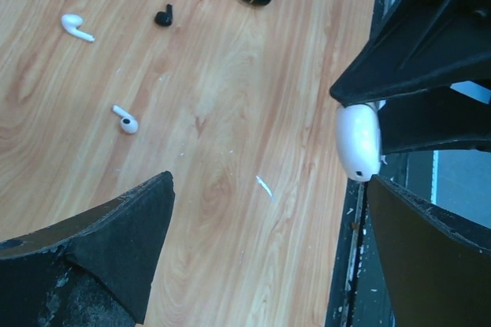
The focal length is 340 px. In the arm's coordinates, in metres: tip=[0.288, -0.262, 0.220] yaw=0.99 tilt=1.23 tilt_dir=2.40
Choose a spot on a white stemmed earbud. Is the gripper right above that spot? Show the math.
White stemmed earbud: at (128, 124)
Going straight down, the gripper lands at: (177, 216)
Error right in the picture ≈ -0.056 m
Error up in the picture ≈ 0.082 m
Picture right, in the arm's axes = (cos(yaw), sin(yaw)) = (cos(0.99), sin(0.99)) = (0.549, 0.836)
Picture up, in the arm's axes = (-sin(yaw), cos(yaw)) = (-0.836, 0.549)
Move = error right · picture right + error up · picture up = -0.056 · (0.549, 0.836) + 0.082 · (-0.836, 0.549) = (-0.099, -0.002) m
New position = tip + move = (0.288, -0.262) + (-0.099, -0.002) = (0.189, -0.264) m
Distance to move = √((-0.099)² + (-0.002)²) = 0.099 m
Lined up (within 0.02 m)? 0.099 ≥ 0.02, so no
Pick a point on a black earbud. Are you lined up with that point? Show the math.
Black earbud: at (163, 16)
Going straight down, the gripper lands at: (177, 216)
Error right in the picture ≈ -0.038 m
Error up in the picture ≈ 0.207 m
Picture right, in the arm's axes = (cos(yaw), sin(yaw)) = (cos(0.99), sin(0.99)) = (0.549, 0.836)
Picture up, in the arm's axes = (-sin(yaw), cos(yaw)) = (-0.836, 0.549)
Move = error right · picture right + error up · picture up = -0.038 · (0.549, 0.836) + 0.207 · (-0.836, 0.549) = (-0.194, 0.082) m
New position = tip + move = (0.288, -0.262) + (-0.194, 0.082) = (0.094, -0.180) m
Distance to move = √((-0.194)² + 0.082²) = 0.211 m
Lined up (within 0.02 m)? 0.211 ≥ 0.02, so no
